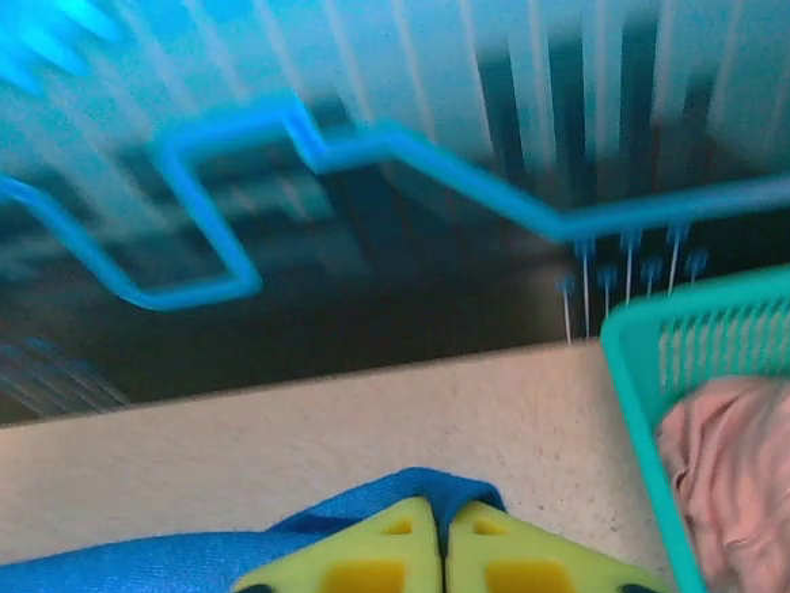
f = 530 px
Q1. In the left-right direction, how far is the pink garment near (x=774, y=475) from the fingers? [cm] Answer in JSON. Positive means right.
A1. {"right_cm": 22.4}

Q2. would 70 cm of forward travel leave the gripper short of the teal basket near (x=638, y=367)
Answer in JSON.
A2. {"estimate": false}

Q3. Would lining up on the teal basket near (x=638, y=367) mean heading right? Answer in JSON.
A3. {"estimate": true}

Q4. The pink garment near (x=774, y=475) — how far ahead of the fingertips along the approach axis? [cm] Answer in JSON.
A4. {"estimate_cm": 20.6}

